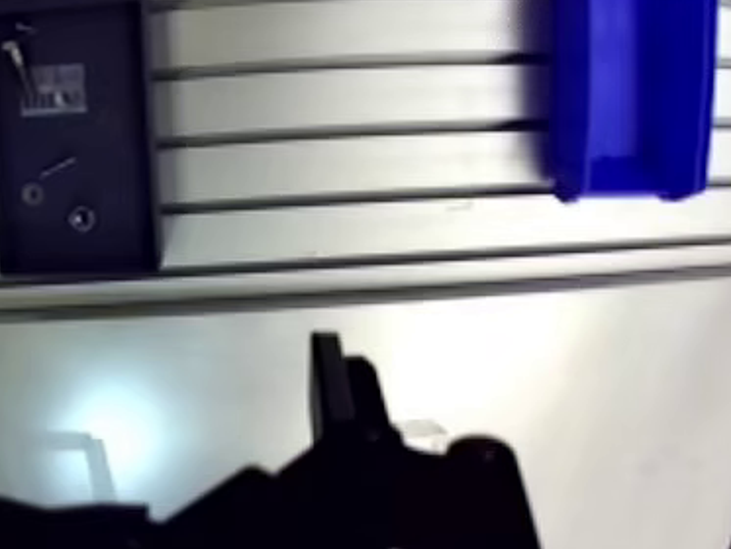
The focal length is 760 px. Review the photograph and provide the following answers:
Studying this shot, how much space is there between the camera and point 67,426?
584 millimetres

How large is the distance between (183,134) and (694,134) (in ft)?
1.217

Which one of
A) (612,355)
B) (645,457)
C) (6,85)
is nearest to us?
(6,85)

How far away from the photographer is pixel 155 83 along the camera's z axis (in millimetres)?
506

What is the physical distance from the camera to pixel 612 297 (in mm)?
596

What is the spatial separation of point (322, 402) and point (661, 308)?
53.5 centimetres

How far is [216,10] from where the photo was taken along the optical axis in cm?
49.2

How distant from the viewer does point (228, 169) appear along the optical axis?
0.535 metres

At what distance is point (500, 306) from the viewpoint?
58.7cm

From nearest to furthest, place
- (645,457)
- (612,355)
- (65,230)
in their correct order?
(65,230) → (612,355) → (645,457)

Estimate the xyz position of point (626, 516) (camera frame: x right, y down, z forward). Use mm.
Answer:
(264, 237, 687)

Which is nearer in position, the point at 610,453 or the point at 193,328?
the point at 193,328

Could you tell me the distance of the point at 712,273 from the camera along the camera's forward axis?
606 mm

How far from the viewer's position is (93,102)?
49.9 centimetres

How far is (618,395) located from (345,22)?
15.26 inches

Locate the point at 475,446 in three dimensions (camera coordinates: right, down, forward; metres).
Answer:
(0.019, 0.029, 0.123)

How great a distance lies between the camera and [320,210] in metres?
0.554

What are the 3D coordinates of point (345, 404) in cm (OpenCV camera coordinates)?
(-0.3, 2.4, 13.7)

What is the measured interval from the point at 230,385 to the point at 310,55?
10.31 inches

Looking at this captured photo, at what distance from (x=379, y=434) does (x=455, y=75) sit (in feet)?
1.459

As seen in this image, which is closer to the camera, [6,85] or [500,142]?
[6,85]

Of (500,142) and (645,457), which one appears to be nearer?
(500,142)

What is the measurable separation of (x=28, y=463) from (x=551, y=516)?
0.482m
